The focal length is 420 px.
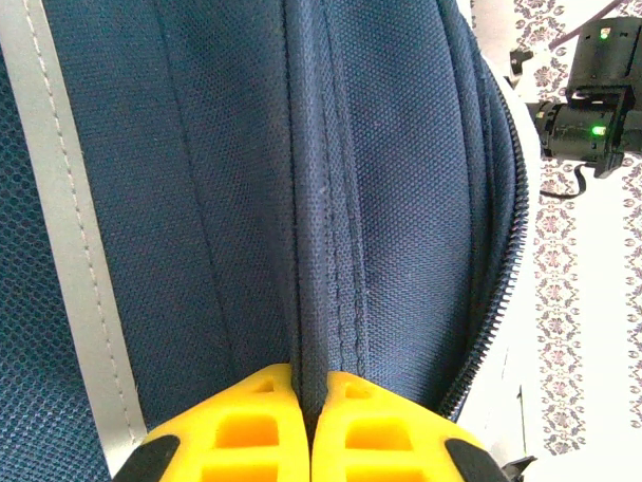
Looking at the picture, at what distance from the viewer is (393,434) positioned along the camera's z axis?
72mm

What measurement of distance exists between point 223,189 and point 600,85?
0.422 metres

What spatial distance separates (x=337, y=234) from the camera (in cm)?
9.4

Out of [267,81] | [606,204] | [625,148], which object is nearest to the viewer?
[267,81]

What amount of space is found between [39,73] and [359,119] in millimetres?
75

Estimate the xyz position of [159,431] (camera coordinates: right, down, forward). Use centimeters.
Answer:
(-2.6, 3.0, 6.5)

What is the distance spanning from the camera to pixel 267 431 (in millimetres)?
72

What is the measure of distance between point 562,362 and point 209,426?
82.0 cm

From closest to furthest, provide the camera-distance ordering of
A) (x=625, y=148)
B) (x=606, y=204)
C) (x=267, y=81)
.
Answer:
(x=267, y=81), (x=625, y=148), (x=606, y=204)

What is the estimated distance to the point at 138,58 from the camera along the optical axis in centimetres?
9.9

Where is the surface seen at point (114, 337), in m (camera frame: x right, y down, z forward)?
(-0.051, 0.024, 0.100)

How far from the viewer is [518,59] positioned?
1.645ft

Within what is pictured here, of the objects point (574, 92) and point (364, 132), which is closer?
point (364, 132)

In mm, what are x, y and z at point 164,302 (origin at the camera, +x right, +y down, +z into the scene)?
(-39, 15, 102)

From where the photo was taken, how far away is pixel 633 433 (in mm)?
680

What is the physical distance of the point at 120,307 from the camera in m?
0.100

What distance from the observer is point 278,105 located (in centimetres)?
8.6

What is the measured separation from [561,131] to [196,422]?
0.449m

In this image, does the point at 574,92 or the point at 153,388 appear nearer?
the point at 153,388

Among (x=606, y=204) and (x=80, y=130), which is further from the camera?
(x=606, y=204)

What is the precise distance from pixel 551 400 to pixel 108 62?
87.8 cm

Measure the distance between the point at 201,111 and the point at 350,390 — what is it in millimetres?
73

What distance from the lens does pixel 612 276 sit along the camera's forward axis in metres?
0.654
